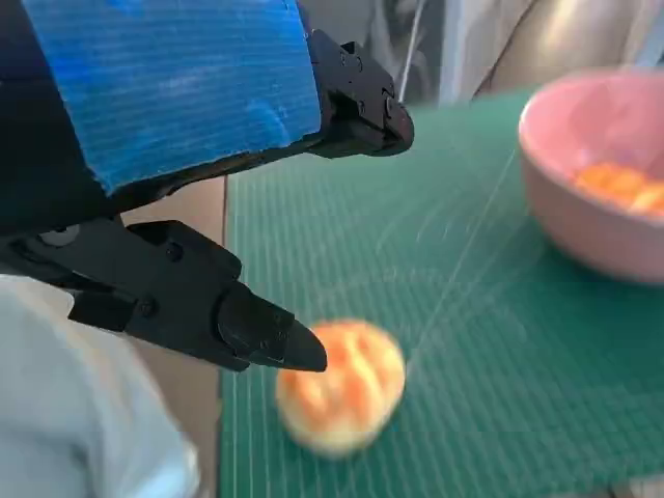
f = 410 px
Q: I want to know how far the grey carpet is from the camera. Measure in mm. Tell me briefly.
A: No grey carpet in view, so I can't say.
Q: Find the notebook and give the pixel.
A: I can't see the notebook here.
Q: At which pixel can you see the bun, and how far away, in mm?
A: (x=341, y=385), 211 millimeters
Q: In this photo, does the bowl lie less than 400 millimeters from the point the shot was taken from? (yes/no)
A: yes
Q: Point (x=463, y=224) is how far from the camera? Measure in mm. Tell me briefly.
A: The camera is 357 millimeters from point (x=463, y=224).
